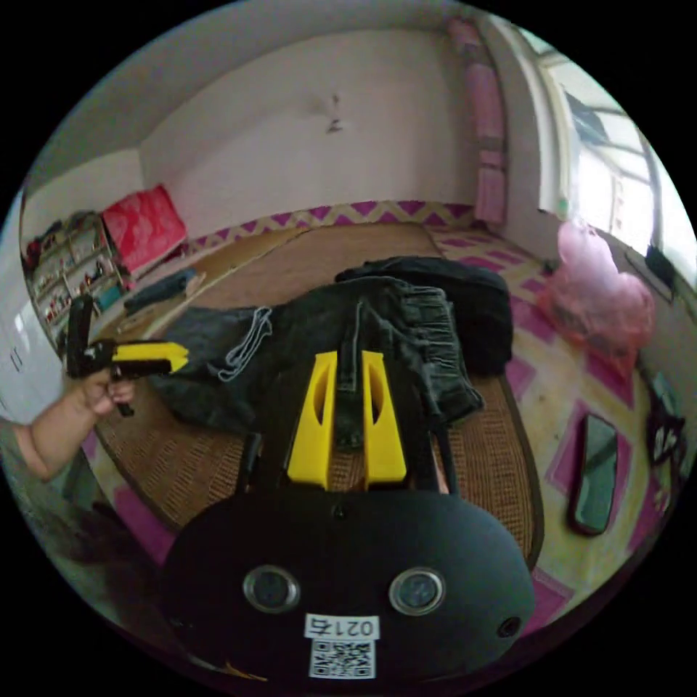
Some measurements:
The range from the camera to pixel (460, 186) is 1.196 m.
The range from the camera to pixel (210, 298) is 0.639 m.
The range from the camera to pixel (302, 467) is 0.061 m.
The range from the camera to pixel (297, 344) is 0.339 m.
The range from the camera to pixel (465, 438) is 0.219 m.
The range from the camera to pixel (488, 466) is 0.187 m.
